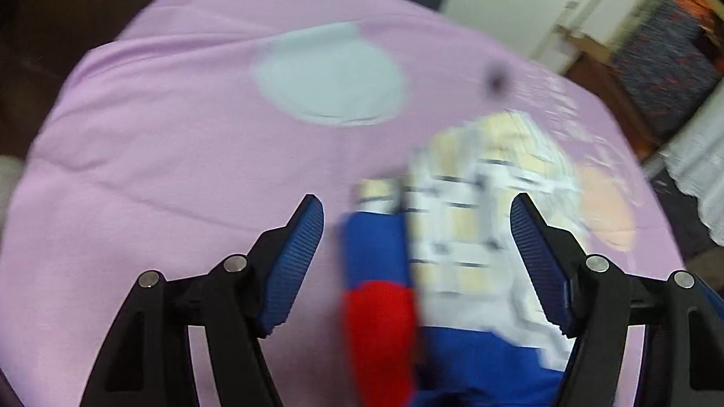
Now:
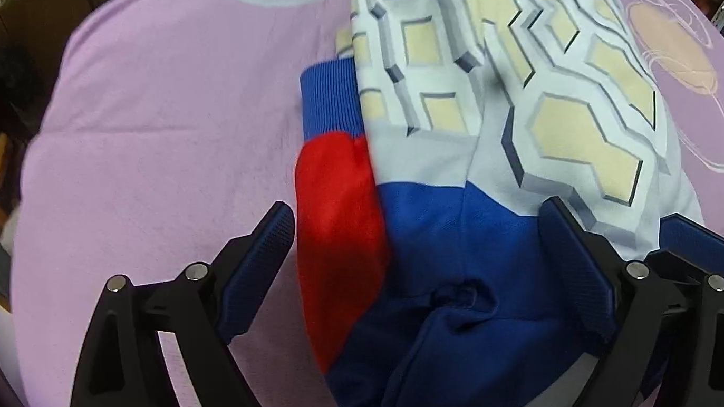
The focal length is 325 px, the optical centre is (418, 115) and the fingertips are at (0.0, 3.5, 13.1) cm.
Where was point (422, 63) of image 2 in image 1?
[460, 239]
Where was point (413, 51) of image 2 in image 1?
[454, 229]
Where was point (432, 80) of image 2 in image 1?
[466, 254]
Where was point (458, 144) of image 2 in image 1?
[481, 301]
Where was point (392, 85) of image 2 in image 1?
[439, 256]
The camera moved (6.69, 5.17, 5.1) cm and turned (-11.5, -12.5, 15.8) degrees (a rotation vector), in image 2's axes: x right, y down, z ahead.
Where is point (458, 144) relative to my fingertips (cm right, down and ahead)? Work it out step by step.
In image 1: (481, 301)
Lens distortion: too large to triangulate
Depth ≈ 11.5 cm
Right of the camera = (x - centre x) · depth / focal length = (458 - 418) · 11.5 / 325 = 1.4 cm
Down from the camera = (y - centre y) · depth / focal length = (144 - 115) · 11.5 / 325 = 1.0 cm
Offset = (right, down, depth) - fingertips = (1.4, 1.0, 11.5) - (0.0, 3.5, 13.1) = (1.4, -2.5, -1.6) cm
Between the fingers? no
